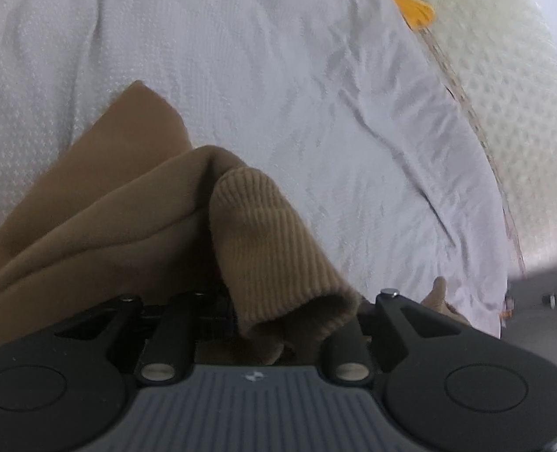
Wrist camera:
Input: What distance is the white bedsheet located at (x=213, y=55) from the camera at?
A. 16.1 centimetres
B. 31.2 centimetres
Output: B.
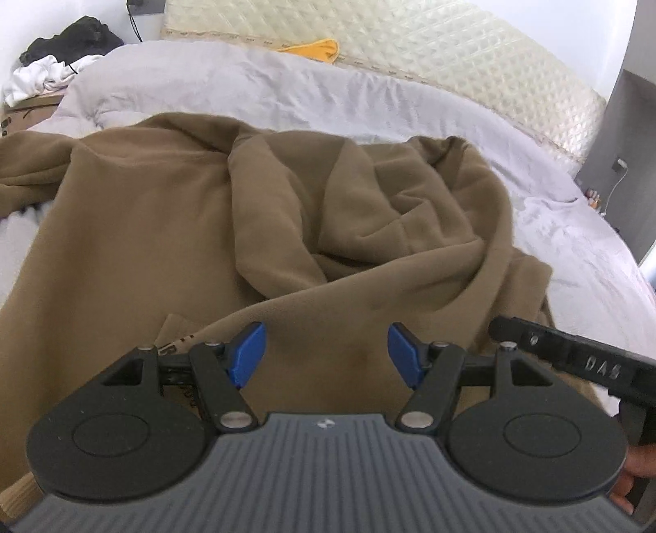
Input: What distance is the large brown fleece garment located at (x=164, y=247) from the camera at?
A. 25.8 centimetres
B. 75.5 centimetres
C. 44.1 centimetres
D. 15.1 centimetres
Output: A.
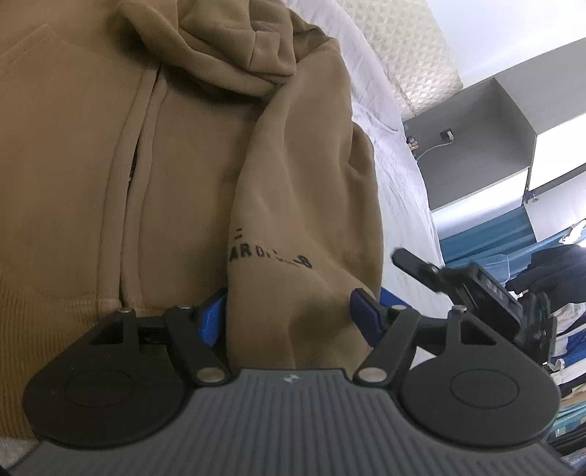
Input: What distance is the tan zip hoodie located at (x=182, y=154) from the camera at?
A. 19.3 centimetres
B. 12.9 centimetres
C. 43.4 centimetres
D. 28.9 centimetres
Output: A.
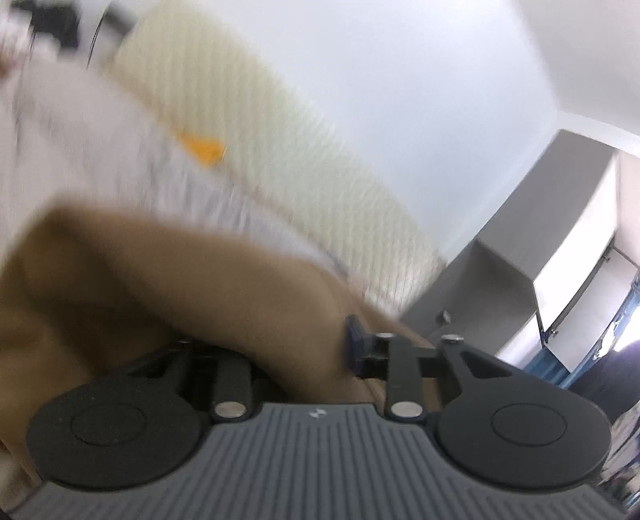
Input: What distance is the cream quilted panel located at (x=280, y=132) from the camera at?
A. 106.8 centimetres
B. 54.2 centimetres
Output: A.
